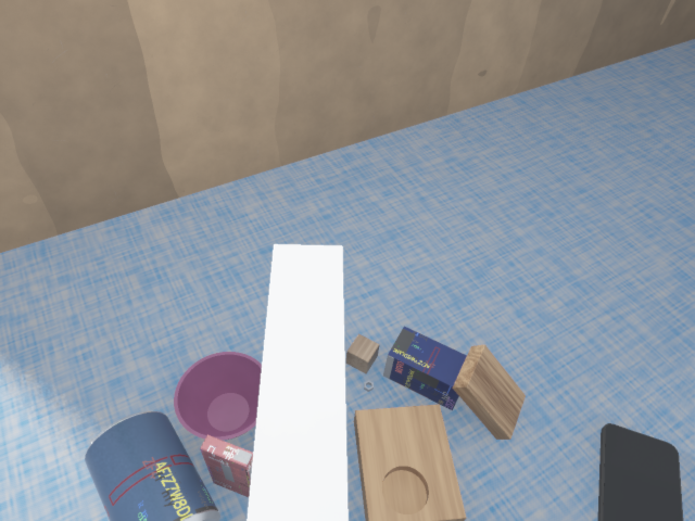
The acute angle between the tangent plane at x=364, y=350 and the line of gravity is 90 degrees.
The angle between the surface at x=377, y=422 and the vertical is 90 degrees.
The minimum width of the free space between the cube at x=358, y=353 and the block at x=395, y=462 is 51 mm.
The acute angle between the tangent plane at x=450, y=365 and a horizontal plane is 0 degrees.
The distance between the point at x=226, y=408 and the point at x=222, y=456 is 111 mm.
